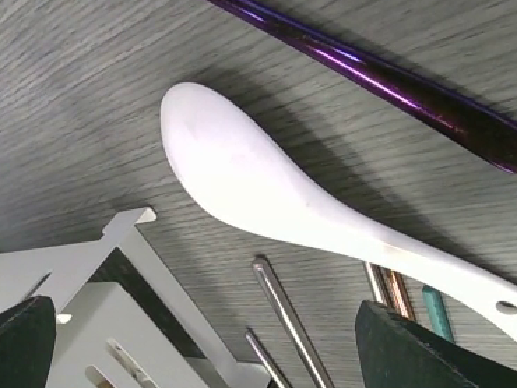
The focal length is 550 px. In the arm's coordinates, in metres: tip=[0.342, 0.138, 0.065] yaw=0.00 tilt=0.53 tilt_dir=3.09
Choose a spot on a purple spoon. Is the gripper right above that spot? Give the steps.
Purple spoon: at (485, 133)
Going straight down, the gripper lands at: (256, 233)
Gap right in the image ≈ 0.048 m
Gap up in the image ≈ 0.047 m
Image right, in the arm's axes = (cos(yaw), sin(yaw)) = (cos(0.00), sin(0.00)) = (1.000, 0.000)
Image up, in the arm's axes = (-sin(yaw), cos(yaw)) = (0.000, 1.000)
Move = gap right × image right + gap up × image up = 0.048 × (1.000, 0.000) + 0.047 × (0.000, 1.000) = (0.048, 0.047) m
Goal = tip + move = (0.342, 0.138) + (0.048, 0.047) = (0.390, 0.185) m
Distance to move = √(0.048² + 0.047²) = 0.067 m
Lined up (within 0.02 m)? 0.067 ≥ 0.02, so no
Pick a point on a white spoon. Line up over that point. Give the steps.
White spoon: at (234, 170)
Going straight down, the gripper lands at: (256, 233)
Gap right in the image ≈ -0.009 m
Gap up in the image ≈ 0.021 m
Image right, in the arm's axes = (cos(yaw), sin(yaw)) = (cos(0.00), sin(0.00)) = (1.000, 0.000)
Image up, in the arm's axes = (-sin(yaw), cos(yaw)) = (0.000, 1.000)
Move = gap right × image right + gap up × image up = -0.009 × (1.000, 0.000) + 0.021 × (0.000, 1.000) = (-0.009, 0.021) m
Goal = tip + move = (0.342, 0.138) + (-0.009, 0.021) = (0.333, 0.159) m
Distance to move = √((-0.009)² + 0.021²) = 0.023 m
Lined up to begin with (within 0.02 m)? 0.023 ≥ 0.02, so no
